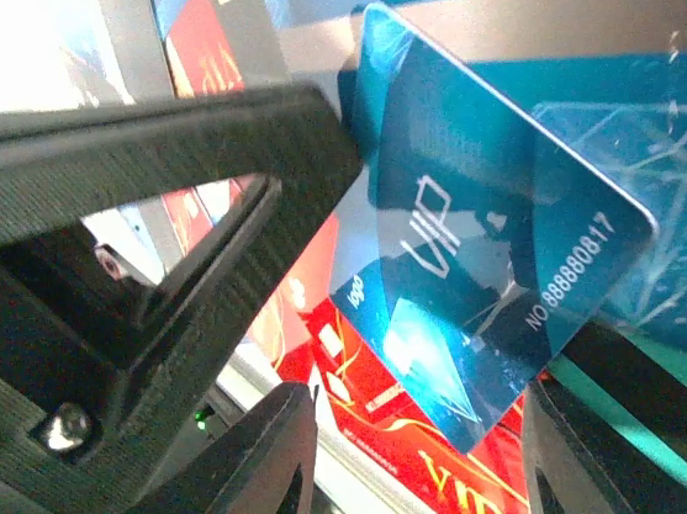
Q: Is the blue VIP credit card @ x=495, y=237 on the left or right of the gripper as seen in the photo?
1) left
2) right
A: 2
